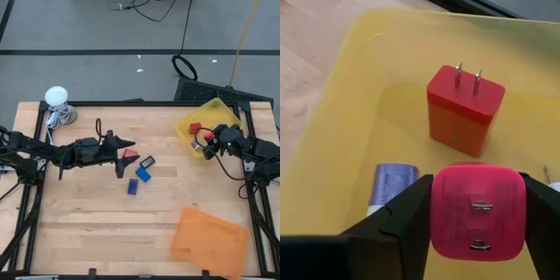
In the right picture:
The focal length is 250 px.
- Would a 10 cm slot accommodate the red plug block seen at 464,109 widthwise? Answer yes or no.
- Yes.
- Would a 7.1 cm slot accommodate the pink plug block seen at 477,210 widthwise? Answer yes or no.
- Yes.
- Which lies at the greater depth: the pink plug block seen at 477,210 or the red plug block seen at 464,109?
- The red plug block.
